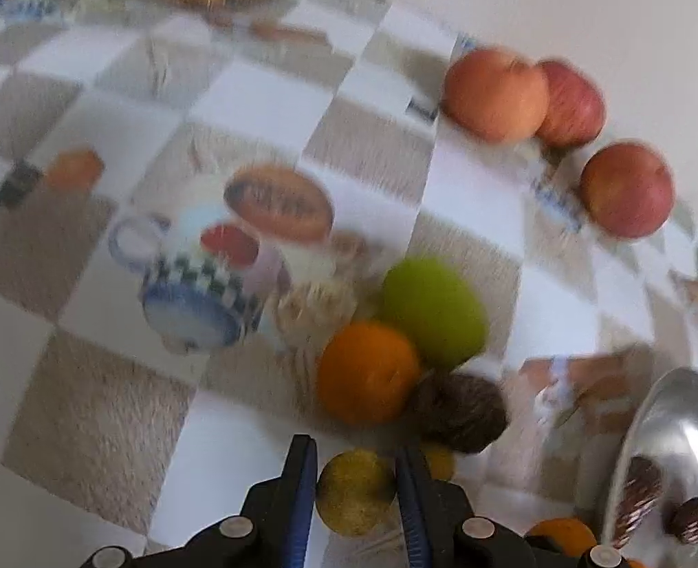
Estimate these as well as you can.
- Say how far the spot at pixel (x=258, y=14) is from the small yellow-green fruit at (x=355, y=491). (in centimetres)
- 30.9 cm
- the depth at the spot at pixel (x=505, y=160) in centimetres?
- 27.0 cm
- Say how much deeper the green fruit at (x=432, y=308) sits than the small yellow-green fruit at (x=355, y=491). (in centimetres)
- 5.0 cm
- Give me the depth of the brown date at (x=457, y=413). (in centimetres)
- 13.3 cm
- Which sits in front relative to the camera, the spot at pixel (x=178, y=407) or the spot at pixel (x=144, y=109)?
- the spot at pixel (x=178, y=407)
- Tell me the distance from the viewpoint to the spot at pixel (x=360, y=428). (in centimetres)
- 16.3 cm
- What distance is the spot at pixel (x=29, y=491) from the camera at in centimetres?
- 10.8 cm
